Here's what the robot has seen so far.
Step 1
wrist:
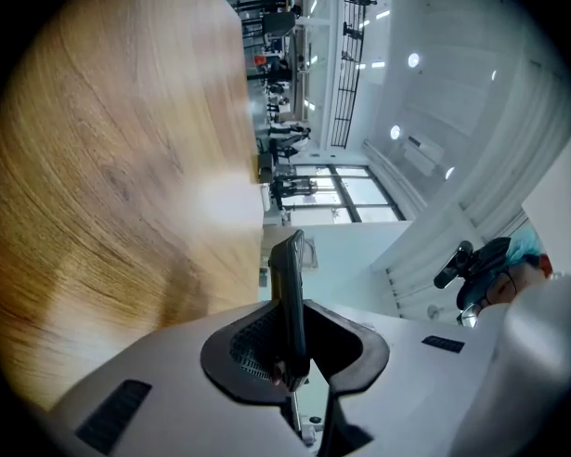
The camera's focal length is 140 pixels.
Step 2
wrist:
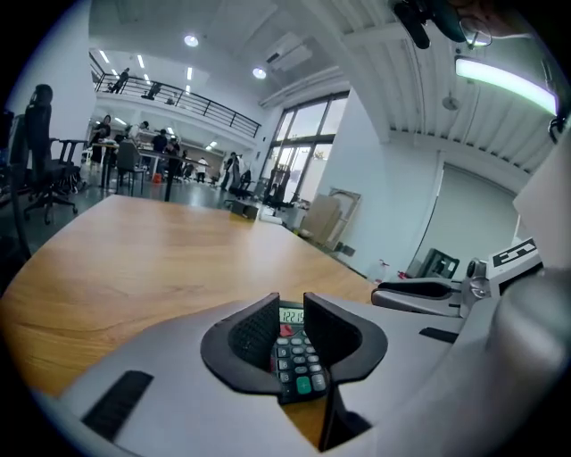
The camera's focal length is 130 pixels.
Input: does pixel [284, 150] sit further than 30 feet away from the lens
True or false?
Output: False
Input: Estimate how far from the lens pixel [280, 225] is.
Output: ~3.1 feet
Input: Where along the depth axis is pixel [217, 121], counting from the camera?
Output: ~14.0 feet
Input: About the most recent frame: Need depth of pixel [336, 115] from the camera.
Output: ~10.6 feet
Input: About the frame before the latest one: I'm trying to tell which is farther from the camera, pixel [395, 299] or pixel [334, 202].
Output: Pixel [334, 202]
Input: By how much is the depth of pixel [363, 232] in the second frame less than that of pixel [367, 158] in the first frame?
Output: 10.3 feet
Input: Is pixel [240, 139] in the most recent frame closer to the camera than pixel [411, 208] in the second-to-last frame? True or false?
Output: False
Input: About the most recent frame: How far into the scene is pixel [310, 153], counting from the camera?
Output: ~12.4 feet
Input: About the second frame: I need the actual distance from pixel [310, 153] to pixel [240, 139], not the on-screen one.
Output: ~11.5 feet
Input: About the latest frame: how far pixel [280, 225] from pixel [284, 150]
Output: ~15.5 feet
